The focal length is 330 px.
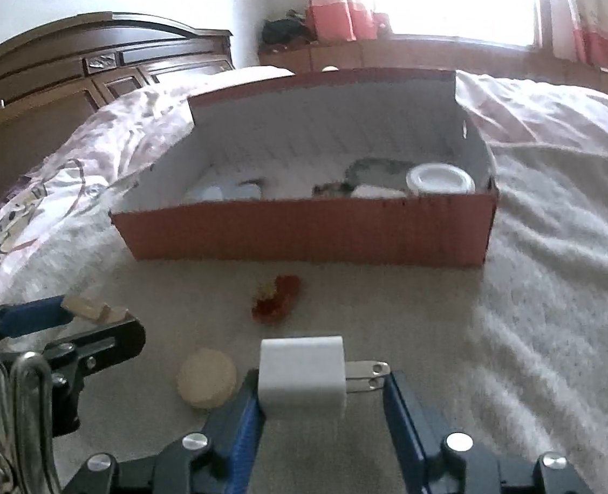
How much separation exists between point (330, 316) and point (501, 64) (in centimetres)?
243.7

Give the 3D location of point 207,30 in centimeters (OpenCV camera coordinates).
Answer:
(-57.2, -128.9, 158.2)

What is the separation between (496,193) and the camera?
6.00 inches

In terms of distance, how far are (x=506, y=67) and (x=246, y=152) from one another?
2.301 meters

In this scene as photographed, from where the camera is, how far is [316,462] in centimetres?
11.6

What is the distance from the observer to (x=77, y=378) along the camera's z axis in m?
0.094

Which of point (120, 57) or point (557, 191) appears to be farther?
point (120, 57)

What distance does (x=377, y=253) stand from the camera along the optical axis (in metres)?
0.194

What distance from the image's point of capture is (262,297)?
0.587ft

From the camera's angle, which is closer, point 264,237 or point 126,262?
point 264,237

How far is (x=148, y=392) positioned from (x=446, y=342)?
6.45 inches

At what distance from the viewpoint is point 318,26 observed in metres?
2.124

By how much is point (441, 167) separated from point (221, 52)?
2.084 meters

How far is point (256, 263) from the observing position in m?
0.221

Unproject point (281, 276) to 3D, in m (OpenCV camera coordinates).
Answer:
(-0.014, 0.018, 0.199)

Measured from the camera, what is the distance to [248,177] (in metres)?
0.324

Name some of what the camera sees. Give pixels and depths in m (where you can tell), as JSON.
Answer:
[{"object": "red cardboard box", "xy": [304, 232], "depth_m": 0.196}, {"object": "round wooden disc", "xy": [205, 378], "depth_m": 0.147}, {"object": "white charger plug", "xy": [304, 377], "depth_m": 0.099}, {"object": "wooden headboard", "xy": [67, 65]}, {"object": "small red toy", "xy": [275, 297], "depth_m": 0.179}]

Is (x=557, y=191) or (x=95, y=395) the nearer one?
(x=95, y=395)
